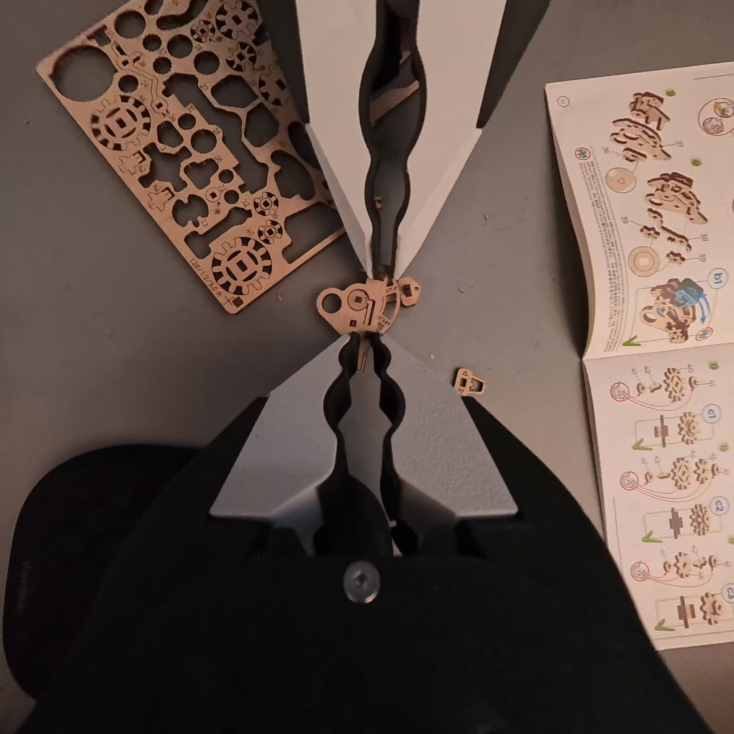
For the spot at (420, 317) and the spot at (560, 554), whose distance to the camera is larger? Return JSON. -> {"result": "spot at (420, 317)"}
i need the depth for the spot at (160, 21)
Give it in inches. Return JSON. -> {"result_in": 6.6}
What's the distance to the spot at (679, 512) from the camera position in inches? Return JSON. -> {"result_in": 6.4}
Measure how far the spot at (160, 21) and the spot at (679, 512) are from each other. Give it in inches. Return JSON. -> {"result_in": 15.0}
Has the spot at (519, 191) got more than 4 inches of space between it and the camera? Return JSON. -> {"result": true}
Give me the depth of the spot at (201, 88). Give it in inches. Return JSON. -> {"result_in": 6.4}
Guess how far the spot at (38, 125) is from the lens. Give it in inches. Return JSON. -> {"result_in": 6.6}
